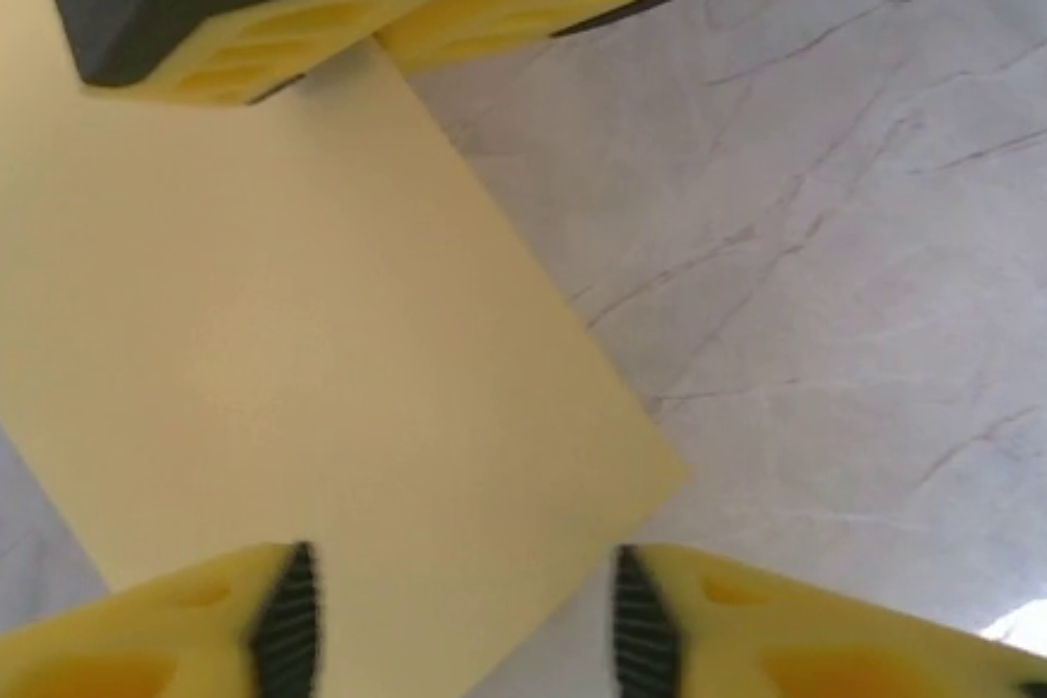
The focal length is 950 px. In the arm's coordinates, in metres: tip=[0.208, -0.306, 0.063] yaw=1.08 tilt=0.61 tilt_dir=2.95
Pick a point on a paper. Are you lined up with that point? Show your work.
Paper: pixel (229, 306)
Spot straight below the gripper: (527, 514)
Error right in the image ≈ -0.046 m
Error up in the image ≈ 0.032 m
Image right, in the arm's axes = (cos(yaw), sin(yaw)) = (cos(1.08), sin(1.08)) = (0.471, 0.882)
Image up, in the arm's axes = (-sin(yaw), cos(yaw)) = (-0.882, 0.471)
Move = error right × image right + error up × image up = -0.046 × (0.471, 0.882) + 0.032 × (-0.882, 0.471) = (-0.050, -0.025) m
New position = tip + move = (0.208, -0.306) + (-0.050, -0.025) = (0.158, -0.331) m
Distance to move = √((-0.050)² + (-0.025)²) = 0.056 m
Lined up (within 0.02 m)? 0.056 ≥ 0.02, so no
